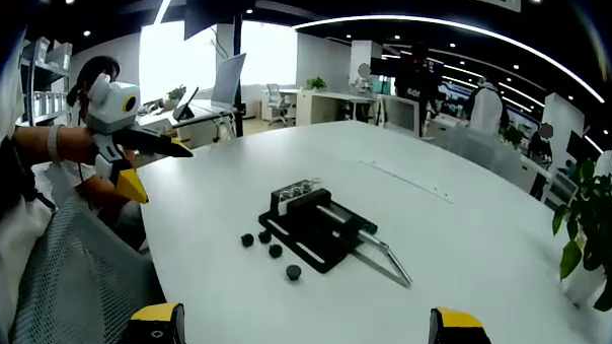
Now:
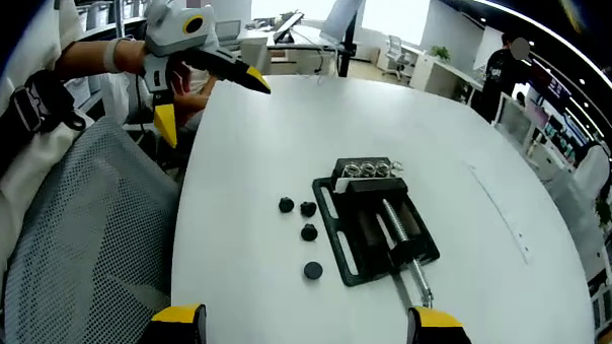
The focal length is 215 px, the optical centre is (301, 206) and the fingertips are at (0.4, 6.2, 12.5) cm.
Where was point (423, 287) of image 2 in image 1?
[376, 243]
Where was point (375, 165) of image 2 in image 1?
[300, 186]
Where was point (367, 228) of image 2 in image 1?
[315, 228]
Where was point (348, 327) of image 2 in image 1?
[337, 301]
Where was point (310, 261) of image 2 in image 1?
[288, 266]
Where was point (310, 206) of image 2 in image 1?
[265, 234]
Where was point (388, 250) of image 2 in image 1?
[338, 237]
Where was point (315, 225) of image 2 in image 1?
[278, 244]
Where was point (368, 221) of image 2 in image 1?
[313, 224]
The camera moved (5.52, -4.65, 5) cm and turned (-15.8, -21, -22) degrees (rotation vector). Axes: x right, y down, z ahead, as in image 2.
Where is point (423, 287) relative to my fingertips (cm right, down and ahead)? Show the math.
In image 1: (376, 243)
Lens distortion: too large to triangulate
Depth by eye ≈ 17.5 cm
Right of the camera ≈ 11.9 cm
Down from the camera ≈ 8.0 cm
Offset = (right, down, depth) - fingertips = (11.9, 8.0, 17.5) - (0.4, 6.2, 12.5) = (11.5, 1.8, 5.0) cm
Between the fingers? no
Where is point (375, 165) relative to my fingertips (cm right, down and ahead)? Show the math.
In image 1: (300, 186)
Lens distortion: too large to triangulate
Depth by eye ≈ 26.4 cm
Right of the camera ≈ 9.6 cm
Down from the camera ≈ -5.2 cm
Offset = (right, down, depth) - fingertips = (9.6, -5.2, 26.4) - (0.4, 6.2, 12.5) = (9.2, -11.4, 13.9) cm
Between the fingers? no
